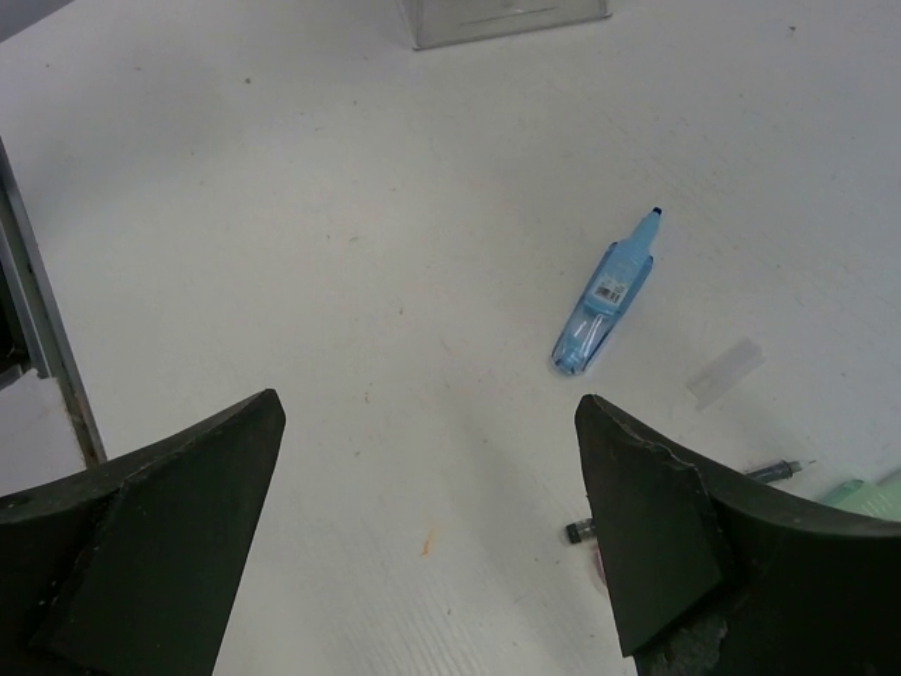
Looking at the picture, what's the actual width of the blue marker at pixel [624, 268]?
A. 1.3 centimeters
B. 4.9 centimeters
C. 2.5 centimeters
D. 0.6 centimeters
C

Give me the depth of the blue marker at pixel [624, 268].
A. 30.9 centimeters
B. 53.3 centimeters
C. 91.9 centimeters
A

